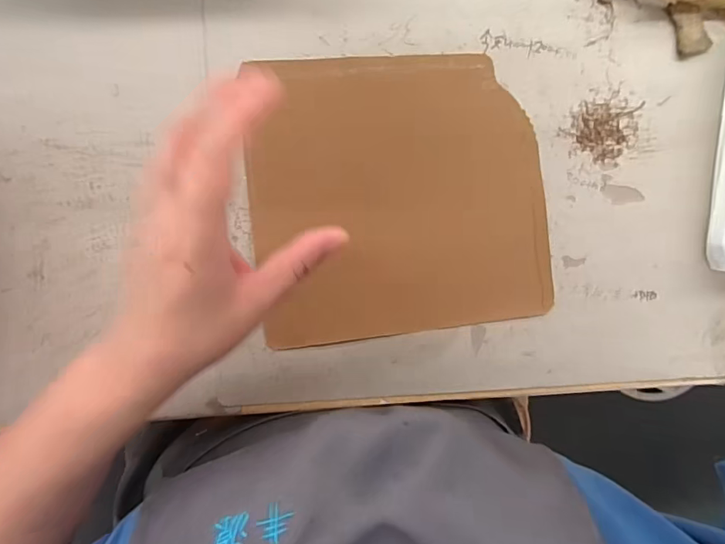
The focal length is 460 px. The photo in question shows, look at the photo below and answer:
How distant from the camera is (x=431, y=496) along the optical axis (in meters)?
0.245

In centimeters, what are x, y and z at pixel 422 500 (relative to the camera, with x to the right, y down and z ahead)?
(3.1, 12.0, 24.4)

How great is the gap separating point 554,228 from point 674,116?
0.146 meters

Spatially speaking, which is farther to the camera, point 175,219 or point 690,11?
point 690,11

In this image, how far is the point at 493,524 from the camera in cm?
23.3

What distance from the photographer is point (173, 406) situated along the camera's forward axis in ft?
1.131

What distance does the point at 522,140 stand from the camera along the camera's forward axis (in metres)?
0.381

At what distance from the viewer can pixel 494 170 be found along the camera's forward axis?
0.376m

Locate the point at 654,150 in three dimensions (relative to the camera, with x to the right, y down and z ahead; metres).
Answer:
(0.250, -0.103, 0.396)

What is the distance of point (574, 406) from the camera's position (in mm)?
664

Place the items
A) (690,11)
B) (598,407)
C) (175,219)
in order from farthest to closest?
(598,407)
(690,11)
(175,219)

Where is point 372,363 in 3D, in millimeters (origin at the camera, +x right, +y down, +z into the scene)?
(8, 73, 370)

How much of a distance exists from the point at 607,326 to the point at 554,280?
0.063 metres

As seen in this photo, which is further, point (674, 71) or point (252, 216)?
point (674, 71)

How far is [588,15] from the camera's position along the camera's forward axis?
387mm

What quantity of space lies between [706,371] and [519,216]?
21.5 centimetres

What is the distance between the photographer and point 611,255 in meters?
0.393

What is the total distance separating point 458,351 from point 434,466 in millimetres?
137

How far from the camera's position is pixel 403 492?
247mm

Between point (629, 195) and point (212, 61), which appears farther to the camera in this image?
point (629, 195)

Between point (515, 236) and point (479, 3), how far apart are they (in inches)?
7.53

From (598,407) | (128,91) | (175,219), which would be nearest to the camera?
(175,219)

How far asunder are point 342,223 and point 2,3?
11.80 inches
